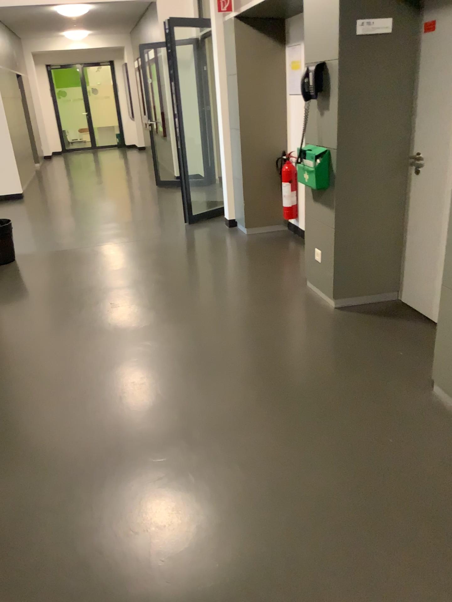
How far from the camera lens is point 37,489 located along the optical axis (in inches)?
81.4

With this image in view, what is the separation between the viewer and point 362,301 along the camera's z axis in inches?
138

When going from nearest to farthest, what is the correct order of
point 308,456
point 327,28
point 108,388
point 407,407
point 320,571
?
point 320,571 → point 308,456 → point 407,407 → point 108,388 → point 327,28

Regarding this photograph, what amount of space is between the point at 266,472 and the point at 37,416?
1.24m

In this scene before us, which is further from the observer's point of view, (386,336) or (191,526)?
(386,336)

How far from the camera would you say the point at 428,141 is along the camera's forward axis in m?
2.96

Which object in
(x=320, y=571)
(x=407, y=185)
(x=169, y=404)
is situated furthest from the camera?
(x=407, y=185)

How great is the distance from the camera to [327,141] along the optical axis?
10.6 feet

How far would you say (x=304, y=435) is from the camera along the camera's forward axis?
2.27 metres

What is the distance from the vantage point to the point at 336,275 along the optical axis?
3406 millimetres

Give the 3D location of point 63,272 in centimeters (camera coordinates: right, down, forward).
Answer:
(-149, -20, 461)

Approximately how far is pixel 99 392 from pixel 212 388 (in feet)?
2.03

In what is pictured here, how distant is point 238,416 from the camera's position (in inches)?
96.2

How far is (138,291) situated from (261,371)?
5.27 feet

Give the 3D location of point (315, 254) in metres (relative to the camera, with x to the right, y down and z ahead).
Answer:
(0.67, -0.30, 3.68)

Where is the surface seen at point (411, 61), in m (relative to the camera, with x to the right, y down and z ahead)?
(1.11, -1.39, 2.96)

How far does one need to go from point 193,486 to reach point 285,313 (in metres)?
1.71

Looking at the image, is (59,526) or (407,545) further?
(59,526)

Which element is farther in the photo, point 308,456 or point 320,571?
point 308,456

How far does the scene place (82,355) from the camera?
3131mm

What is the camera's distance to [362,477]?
2.00 m

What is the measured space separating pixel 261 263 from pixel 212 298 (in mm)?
833

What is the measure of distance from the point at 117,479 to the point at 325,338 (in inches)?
61.5
